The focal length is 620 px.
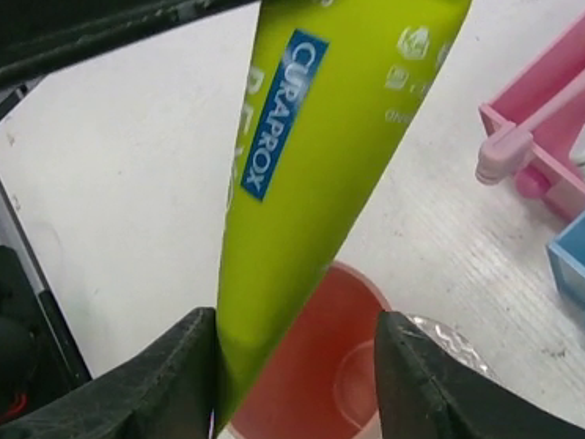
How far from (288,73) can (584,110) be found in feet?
0.94

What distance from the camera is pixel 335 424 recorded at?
1.121 feet

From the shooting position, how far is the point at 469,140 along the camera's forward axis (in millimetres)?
401

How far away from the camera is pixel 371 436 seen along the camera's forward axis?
249 millimetres

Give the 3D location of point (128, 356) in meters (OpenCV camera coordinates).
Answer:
(-0.121, 0.101, 0.456)

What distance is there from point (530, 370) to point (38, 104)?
1.606 ft

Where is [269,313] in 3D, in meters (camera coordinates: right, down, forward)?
(-0.005, 0.021, 0.138)

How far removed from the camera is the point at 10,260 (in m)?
0.52

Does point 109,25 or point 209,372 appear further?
point 209,372

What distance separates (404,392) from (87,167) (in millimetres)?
478

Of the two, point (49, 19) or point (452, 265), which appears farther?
point (452, 265)

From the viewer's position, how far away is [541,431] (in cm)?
7.4

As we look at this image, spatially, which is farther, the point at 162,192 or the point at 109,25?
the point at 162,192

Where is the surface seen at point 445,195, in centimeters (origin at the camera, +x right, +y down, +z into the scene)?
(9.8, -1.5, 39.6)

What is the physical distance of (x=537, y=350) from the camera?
343mm

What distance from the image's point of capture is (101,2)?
0.11m

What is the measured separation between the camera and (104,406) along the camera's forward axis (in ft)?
0.28

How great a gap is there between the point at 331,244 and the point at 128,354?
360 millimetres

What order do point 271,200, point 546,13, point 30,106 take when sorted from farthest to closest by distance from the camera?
point 30,106
point 546,13
point 271,200

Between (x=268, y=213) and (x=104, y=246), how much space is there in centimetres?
39.9

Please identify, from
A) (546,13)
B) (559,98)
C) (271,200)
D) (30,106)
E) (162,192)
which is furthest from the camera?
(30,106)

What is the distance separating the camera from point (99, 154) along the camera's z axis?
21.14 inches
